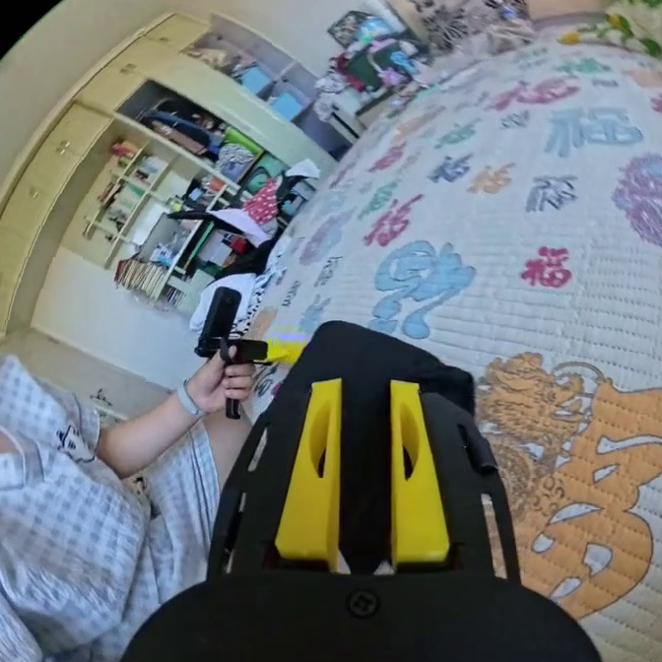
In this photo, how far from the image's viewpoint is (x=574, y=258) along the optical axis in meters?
0.18

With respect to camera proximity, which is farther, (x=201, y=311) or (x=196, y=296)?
(x=196, y=296)

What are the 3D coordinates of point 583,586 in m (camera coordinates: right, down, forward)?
(0.141, 0.136, 0.063)

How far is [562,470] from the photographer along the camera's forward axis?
11.5 centimetres

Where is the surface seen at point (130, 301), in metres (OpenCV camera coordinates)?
(-1.990, -0.378, 2.404)

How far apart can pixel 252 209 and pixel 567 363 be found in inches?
61.08

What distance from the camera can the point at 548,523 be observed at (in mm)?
104

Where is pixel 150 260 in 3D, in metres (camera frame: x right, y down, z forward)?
(-1.678, -0.718, 2.302)

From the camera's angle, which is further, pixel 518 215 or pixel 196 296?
pixel 196 296

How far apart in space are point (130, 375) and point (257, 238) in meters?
2.23

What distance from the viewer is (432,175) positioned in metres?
0.42

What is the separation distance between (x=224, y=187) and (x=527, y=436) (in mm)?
2696

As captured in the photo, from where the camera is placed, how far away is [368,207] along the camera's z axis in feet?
1.81

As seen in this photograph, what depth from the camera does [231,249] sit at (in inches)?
105.17

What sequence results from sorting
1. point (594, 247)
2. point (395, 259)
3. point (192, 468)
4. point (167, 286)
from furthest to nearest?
1. point (167, 286)
2. point (192, 468)
3. point (395, 259)
4. point (594, 247)

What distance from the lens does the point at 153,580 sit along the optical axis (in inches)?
8.56

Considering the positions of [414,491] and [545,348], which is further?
[545,348]

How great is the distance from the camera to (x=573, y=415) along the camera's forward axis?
0.416 feet

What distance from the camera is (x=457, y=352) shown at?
227mm

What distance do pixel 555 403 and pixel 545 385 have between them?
15mm

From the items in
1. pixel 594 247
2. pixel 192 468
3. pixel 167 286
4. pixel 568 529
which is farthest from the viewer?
pixel 167 286

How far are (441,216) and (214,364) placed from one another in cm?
40.3

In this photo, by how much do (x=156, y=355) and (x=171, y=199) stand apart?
1.57m
